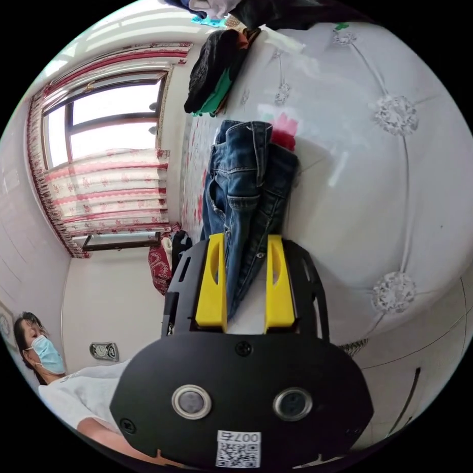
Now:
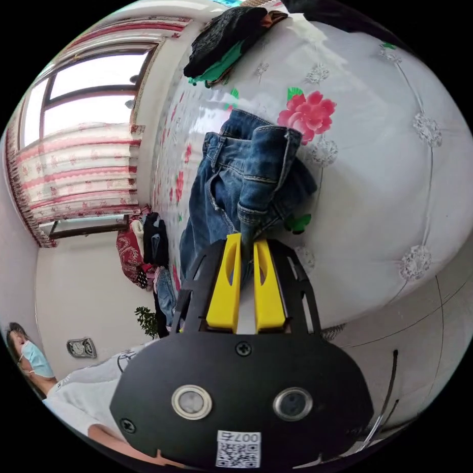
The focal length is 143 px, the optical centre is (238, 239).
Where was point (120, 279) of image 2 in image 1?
[150, 291]
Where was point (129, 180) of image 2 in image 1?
[160, 200]
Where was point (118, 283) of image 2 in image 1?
[148, 295]
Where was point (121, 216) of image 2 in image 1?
[153, 233]
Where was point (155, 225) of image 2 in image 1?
[183, 242]
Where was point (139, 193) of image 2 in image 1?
[169, 212]
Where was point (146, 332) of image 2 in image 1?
hidden
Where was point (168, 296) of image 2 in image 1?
hidden
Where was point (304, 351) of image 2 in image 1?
on the gripper
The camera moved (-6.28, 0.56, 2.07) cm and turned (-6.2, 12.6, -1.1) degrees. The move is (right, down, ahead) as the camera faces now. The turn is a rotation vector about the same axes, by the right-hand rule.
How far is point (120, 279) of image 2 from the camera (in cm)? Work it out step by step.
In image 1: (150, 291)
Lens distortion: too large to triangulate
Depth by eye ≈ 179.7 cm
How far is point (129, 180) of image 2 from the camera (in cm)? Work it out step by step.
In image 1: (160, 200)
Lens distortion: too large to triangulate
Depth by eye ≈ 157.4 cm
